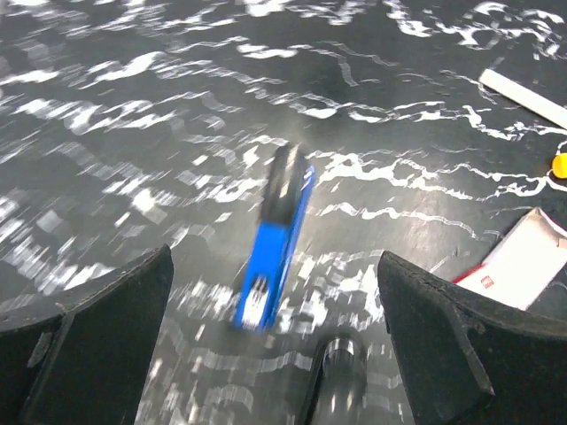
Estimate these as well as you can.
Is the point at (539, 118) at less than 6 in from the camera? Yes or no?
No.
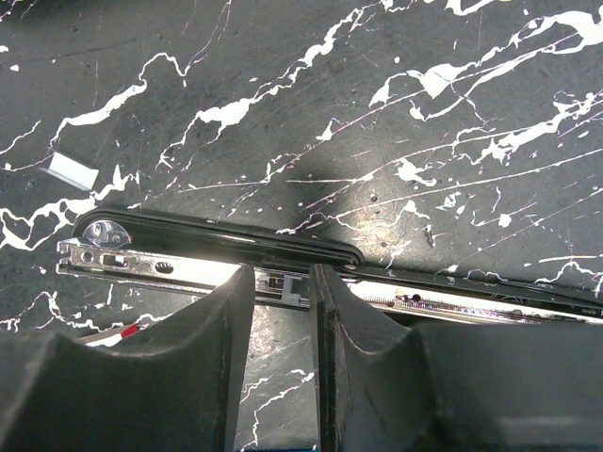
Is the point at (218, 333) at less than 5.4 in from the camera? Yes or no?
Yes.
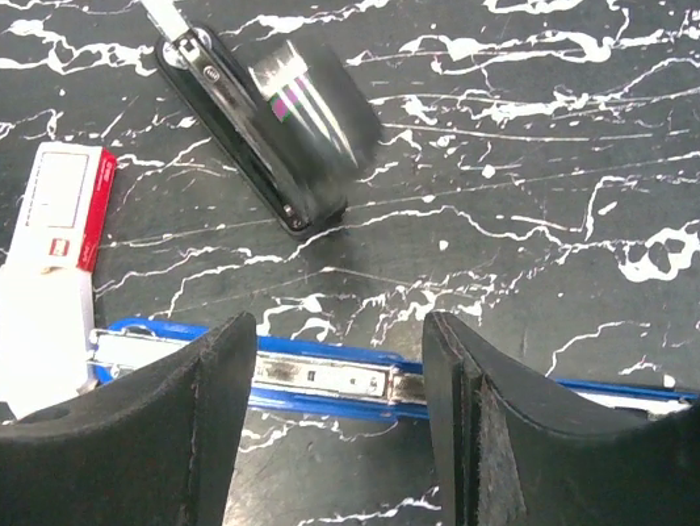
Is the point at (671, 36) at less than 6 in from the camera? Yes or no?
No.
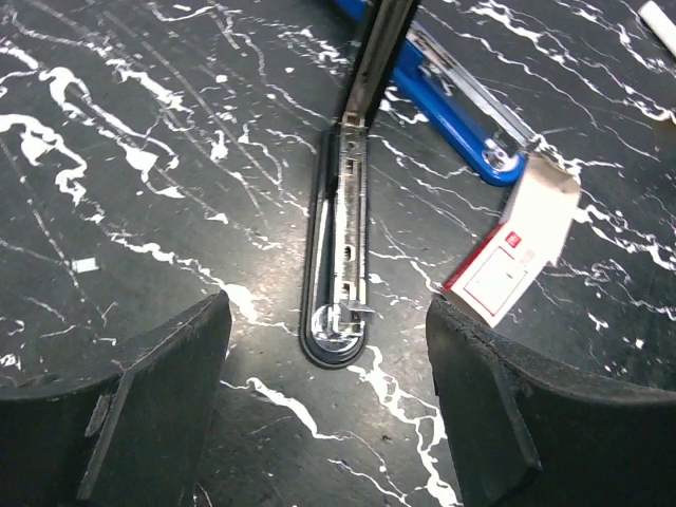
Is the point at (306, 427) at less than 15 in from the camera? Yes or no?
Yes.
